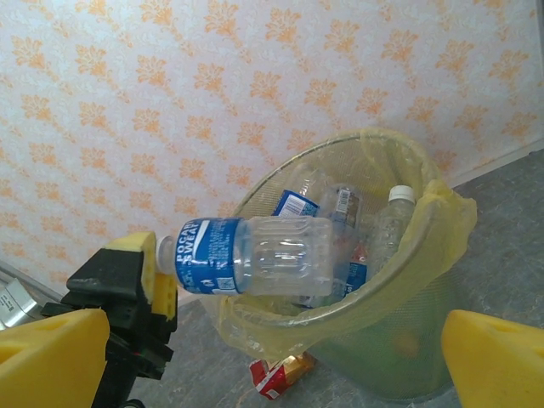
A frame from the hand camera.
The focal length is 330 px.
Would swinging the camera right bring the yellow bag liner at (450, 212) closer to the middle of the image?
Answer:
Yes
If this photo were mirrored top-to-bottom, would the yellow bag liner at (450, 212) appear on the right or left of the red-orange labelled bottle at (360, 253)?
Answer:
Right
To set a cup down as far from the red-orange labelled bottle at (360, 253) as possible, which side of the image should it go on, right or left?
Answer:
Left
